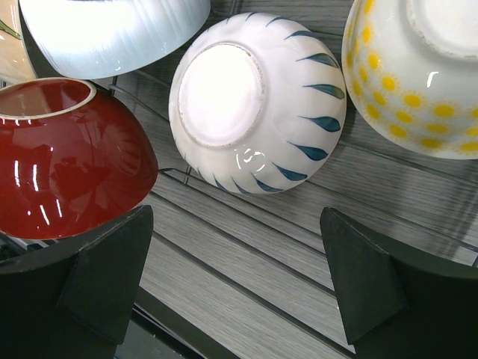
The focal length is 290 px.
The red bowl at [78, 164] or the white ribbed bowl at [92, 39]: which one is nearer the fingertips?
A: the red bowl B: the white ribbed bowl
Answer: A
Should you shift left or right to be lined up with the yellow patterned bowl at [411, 50]?
A: right B: left
Answer: A
What's the approach-axis offset to the yellow patterned bowl at [411, 50] from the fingertips?
A: 0.240 meters B: 0.026 meters C: 0.115 meters D: 0.055 meters
Answer: B
